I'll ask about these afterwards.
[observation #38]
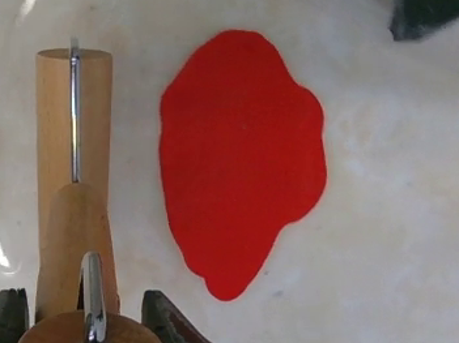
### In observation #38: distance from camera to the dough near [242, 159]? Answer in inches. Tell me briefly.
12.1 in or so.

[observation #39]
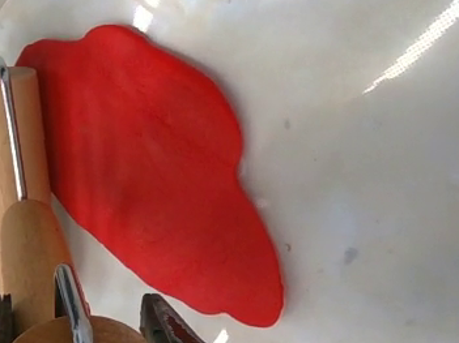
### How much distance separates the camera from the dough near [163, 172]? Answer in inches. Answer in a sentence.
It's about 8.1 in away.

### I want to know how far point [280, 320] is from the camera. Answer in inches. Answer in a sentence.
It's about 8.0 in away.

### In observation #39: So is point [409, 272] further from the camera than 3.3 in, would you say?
yes

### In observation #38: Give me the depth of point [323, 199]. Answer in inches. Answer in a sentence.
The camera is 13.0 in from point [323, 199].

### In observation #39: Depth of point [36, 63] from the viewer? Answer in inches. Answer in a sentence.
Point [36, 63] sits about 8.8 in away.

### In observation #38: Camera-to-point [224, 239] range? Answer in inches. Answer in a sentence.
It's about 12.4 in away.

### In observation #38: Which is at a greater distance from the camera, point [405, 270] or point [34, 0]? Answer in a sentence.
Point [405, 270] is farther.

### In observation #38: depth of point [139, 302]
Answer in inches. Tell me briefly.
Maybe 12.4 in.

